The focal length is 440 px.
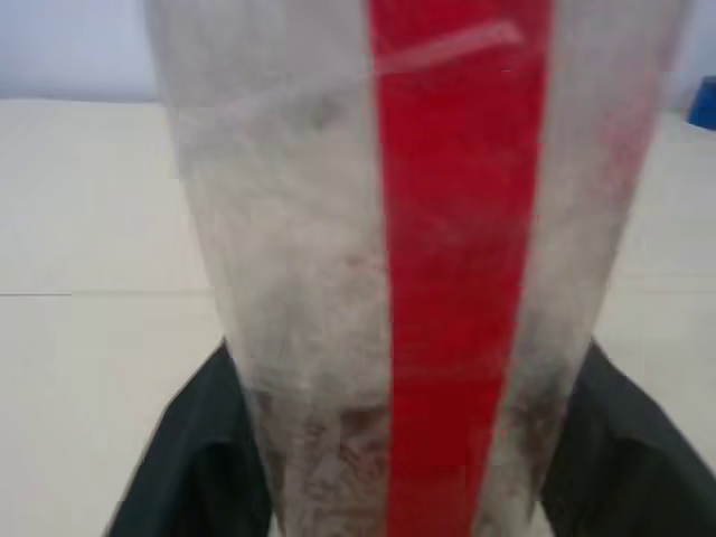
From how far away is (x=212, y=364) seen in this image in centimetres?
7.4

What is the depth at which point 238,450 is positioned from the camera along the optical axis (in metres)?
0.063

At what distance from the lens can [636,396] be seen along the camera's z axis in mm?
71

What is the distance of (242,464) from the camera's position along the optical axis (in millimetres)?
64

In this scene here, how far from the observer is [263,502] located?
69mm
